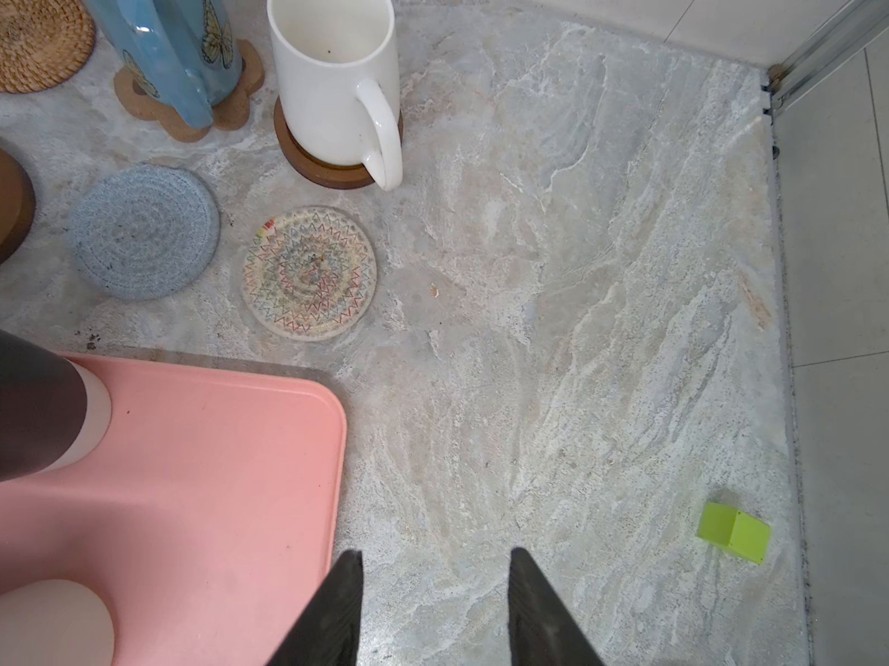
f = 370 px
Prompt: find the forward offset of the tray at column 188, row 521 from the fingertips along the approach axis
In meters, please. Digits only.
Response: 0.129

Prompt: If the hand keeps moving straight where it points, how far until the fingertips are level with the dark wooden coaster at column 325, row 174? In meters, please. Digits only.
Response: 0.286

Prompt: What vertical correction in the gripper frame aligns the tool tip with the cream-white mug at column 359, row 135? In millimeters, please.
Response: up 101

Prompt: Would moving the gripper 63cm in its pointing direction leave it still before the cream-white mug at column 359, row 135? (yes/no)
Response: No

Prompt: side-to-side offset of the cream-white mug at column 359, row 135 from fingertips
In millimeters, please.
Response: left 48

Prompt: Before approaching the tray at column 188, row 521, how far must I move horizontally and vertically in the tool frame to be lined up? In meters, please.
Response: left 0.165, then down 0.127

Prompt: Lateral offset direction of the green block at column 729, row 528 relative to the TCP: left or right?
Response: right

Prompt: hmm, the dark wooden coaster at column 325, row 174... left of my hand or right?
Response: left

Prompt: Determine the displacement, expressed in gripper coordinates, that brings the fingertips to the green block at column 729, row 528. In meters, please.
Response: right 0.238, then down 0.153, then forward 0.140

